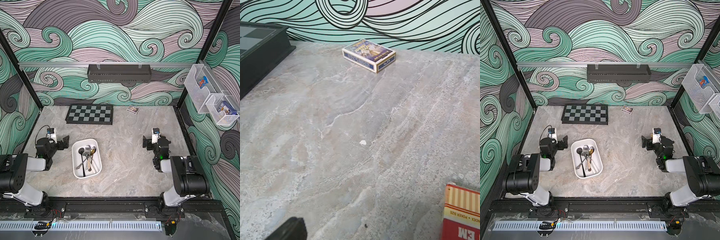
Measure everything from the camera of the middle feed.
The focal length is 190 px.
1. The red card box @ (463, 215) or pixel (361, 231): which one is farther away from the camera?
Pixel (361, 231).
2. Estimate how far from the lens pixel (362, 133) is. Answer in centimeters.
Approx. 25.2 centimeters.
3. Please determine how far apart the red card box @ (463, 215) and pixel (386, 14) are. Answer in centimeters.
Approx. 39.3 centimeters.
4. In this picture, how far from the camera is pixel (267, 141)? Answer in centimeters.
Approx. 26.1 centimeters.
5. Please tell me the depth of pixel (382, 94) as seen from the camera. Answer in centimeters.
Approx. 30.4 centimeters.
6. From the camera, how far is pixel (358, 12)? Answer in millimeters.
Approx. 421 millimeters.
